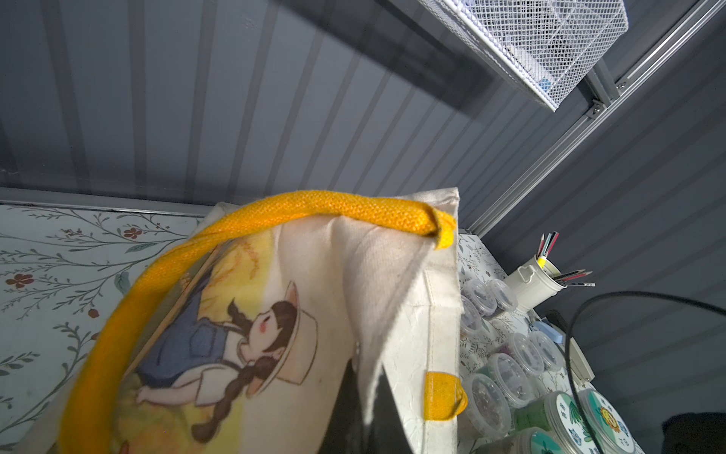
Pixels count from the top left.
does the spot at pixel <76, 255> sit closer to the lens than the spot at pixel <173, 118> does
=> yep
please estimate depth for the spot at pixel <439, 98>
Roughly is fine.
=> About 444 millimetres.
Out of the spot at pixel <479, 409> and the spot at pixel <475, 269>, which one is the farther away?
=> The spot at pixel <475, 269> is more distant.
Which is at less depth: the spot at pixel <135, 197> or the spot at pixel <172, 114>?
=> That would be the spot at pixel <172, 114>.
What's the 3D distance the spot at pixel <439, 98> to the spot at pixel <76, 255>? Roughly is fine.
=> My estimate is 529 millimetres.
